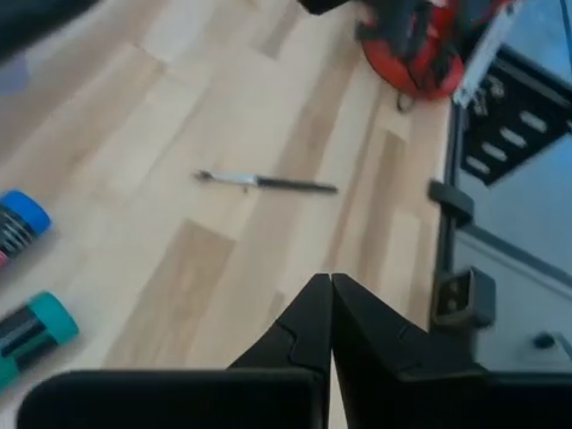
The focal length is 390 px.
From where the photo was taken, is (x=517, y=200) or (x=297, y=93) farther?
(x=517, y=200)

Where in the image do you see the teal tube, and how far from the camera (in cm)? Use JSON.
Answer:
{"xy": [0, 346], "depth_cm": 21.0}

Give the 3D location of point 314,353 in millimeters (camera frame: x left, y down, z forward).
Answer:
(-5, 22, 62)

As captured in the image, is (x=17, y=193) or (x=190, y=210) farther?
(x=190, y=210)

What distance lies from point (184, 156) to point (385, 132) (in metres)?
0.232

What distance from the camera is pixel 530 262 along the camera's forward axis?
5.449 ft

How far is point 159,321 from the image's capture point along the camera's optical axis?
0.890 ft

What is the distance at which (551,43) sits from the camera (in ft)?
9.188

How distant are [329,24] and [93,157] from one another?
0.356 metres

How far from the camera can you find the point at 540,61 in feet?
8.513

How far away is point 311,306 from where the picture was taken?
82 mm

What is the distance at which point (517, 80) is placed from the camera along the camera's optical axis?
0.582 meters

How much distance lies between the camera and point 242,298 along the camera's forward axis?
298 millimetres

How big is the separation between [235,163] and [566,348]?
1649 millimetres

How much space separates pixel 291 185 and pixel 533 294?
1636mm

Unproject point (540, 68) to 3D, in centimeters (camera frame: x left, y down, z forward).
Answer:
(-41.5, -23.8, 61.0)

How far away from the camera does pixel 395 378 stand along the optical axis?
2.26 inches

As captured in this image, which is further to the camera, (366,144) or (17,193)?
(366,144)
